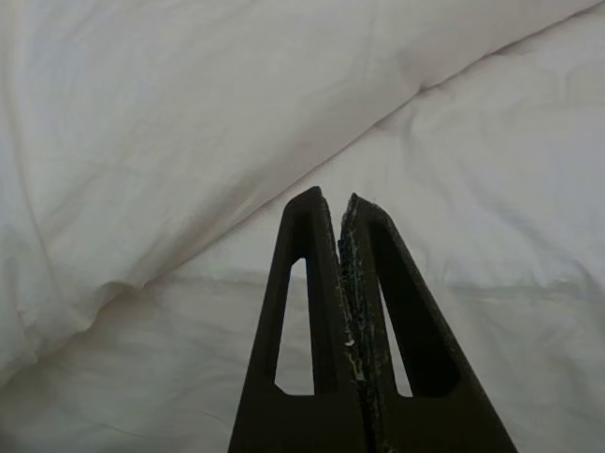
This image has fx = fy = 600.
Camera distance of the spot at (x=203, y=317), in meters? 0.366 m
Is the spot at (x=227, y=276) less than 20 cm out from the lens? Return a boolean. False
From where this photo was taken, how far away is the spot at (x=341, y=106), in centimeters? 38.0 cm
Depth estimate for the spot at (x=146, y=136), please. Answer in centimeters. 33.0 cm
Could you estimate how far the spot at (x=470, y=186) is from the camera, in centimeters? 38.5 cm
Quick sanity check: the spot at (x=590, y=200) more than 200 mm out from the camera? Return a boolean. True
